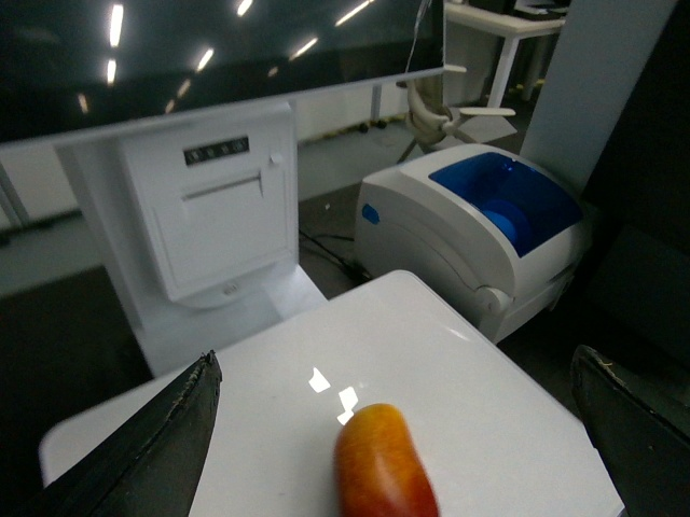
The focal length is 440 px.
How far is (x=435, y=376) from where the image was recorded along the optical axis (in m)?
0.386

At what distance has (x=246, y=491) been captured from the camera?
297 millimetres

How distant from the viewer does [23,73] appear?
0.697 ft

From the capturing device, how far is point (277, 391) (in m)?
0.361

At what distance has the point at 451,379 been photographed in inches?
15.12

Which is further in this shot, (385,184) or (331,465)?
(385,184)

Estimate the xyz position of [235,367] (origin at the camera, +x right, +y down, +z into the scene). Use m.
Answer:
(-0.104, 0.087, 0.374)

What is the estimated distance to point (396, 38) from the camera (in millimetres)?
338

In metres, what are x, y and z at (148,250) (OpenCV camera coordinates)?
(-0.158, -0.013, 0.328)

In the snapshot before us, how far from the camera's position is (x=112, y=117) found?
0.788 feet

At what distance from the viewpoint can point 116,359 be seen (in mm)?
464

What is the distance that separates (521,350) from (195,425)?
50.1 cm

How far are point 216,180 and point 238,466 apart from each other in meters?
0.211

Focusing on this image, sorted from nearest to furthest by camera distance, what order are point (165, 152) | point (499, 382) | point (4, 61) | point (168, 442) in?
point (168, 442), point (4, 61), point (165, 152), point (499, 382)

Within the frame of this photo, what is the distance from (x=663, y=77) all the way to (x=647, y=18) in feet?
0.173

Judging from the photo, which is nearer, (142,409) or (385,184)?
(142,409)

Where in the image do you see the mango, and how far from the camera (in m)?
(383,469), 0.261 m

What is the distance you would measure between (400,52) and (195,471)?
0.342 m
